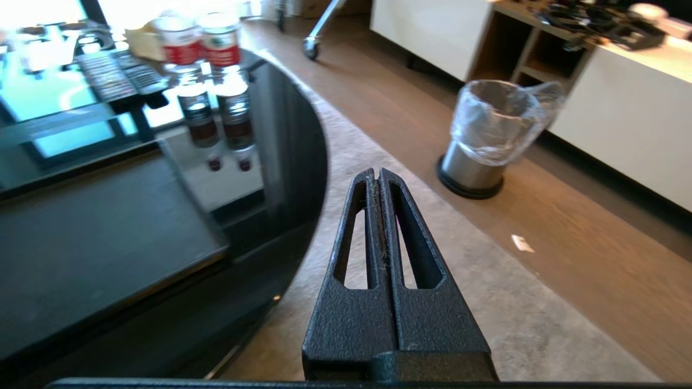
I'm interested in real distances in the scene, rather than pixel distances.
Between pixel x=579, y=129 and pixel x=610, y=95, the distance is 0.138 m.
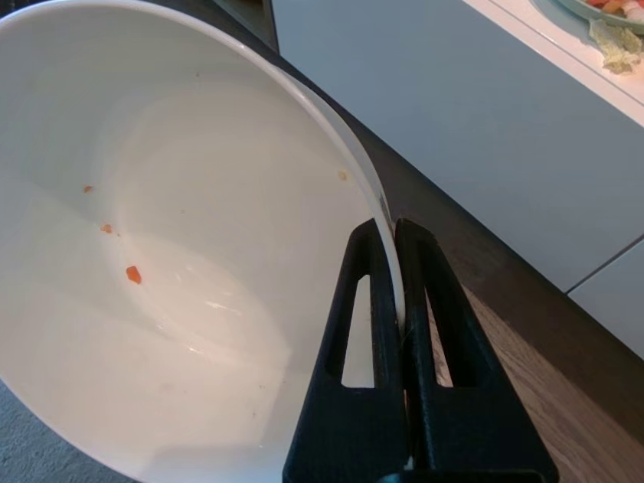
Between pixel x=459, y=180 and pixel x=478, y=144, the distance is 0.091 m.
